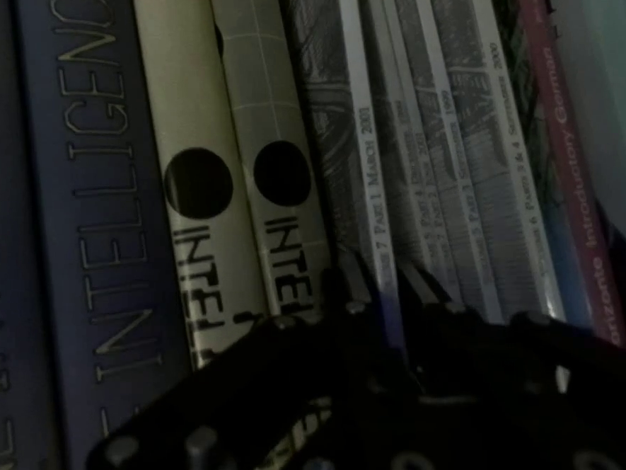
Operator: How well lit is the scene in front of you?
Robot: Dim, with dark shadows
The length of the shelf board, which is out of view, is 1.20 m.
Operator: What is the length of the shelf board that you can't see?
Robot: The shelf board is 1.20 m long.
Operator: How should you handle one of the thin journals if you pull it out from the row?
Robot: Gently, without bending its cover
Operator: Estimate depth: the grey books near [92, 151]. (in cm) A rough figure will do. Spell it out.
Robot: fourteen centimetres
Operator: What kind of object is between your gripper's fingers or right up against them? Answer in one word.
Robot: Journal
